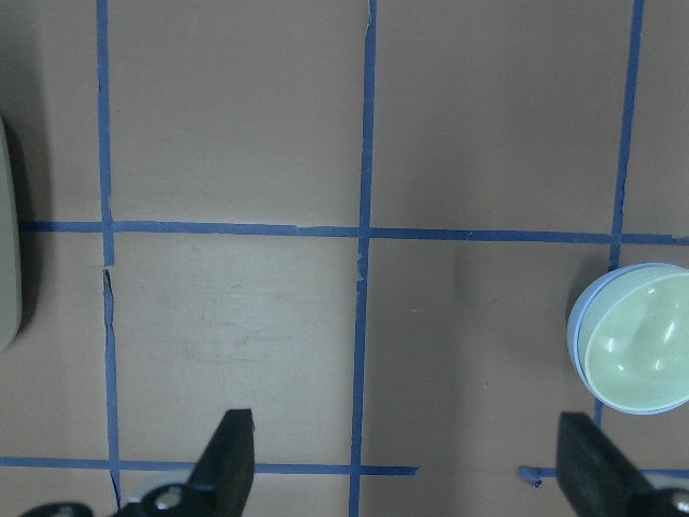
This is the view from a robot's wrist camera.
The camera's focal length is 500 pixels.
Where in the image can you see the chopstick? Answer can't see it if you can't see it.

can't see it

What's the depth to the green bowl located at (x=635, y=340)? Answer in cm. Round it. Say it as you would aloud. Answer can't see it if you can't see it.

forty-seven centimetres

